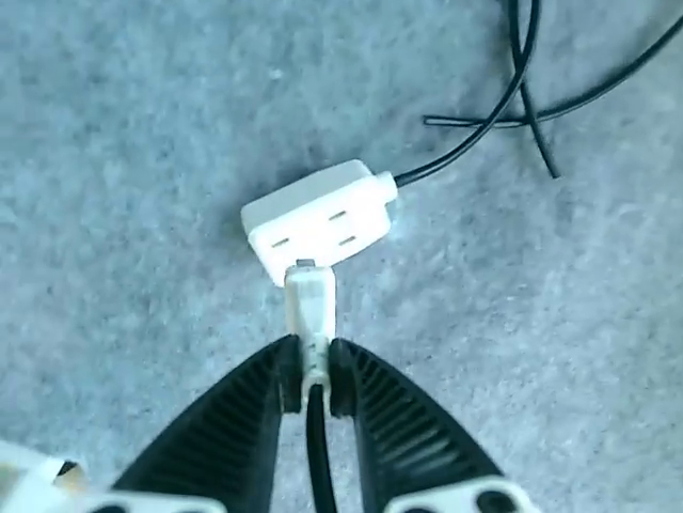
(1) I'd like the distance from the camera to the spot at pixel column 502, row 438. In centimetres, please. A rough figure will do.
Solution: 25 cm
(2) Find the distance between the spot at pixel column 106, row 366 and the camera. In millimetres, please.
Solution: 191 mm
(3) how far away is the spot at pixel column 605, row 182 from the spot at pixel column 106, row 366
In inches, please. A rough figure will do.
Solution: 9 in
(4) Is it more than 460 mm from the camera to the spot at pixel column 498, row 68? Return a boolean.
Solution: false
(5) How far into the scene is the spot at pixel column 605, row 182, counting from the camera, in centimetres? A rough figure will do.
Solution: 22 cm
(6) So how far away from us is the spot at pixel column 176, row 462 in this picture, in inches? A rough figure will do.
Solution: 3 in
